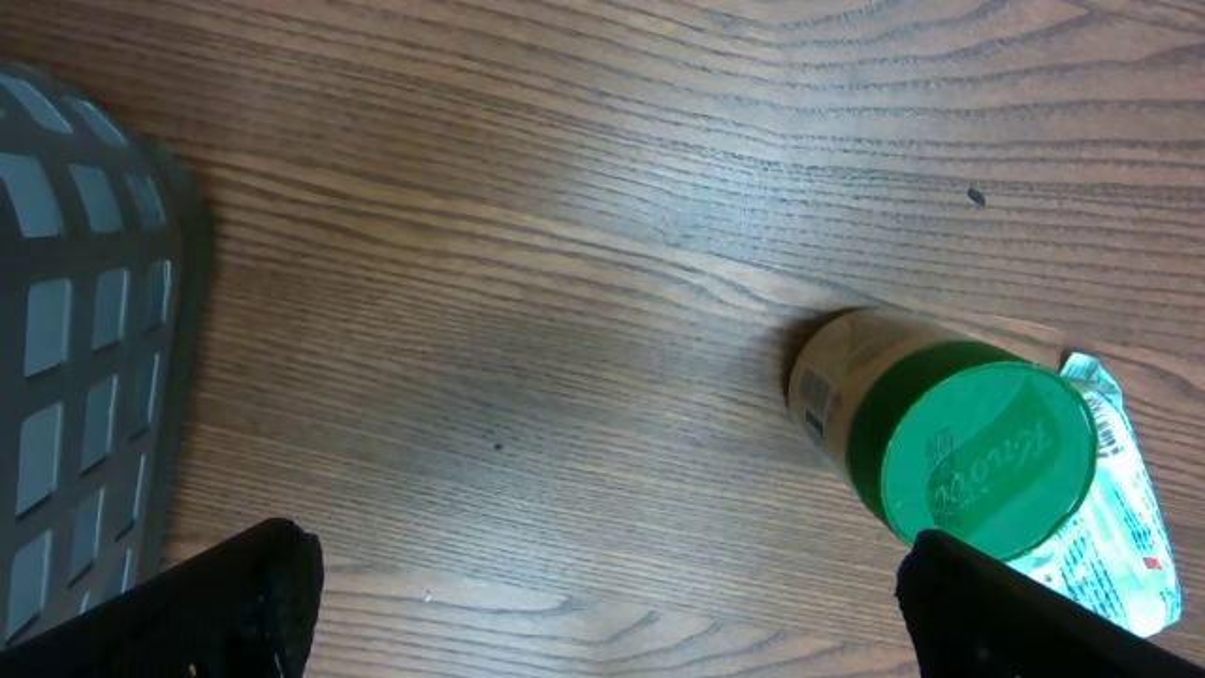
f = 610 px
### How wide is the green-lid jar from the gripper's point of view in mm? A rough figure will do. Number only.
63

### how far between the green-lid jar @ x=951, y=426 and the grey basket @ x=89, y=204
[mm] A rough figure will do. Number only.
240

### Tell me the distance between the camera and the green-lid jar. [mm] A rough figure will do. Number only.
175

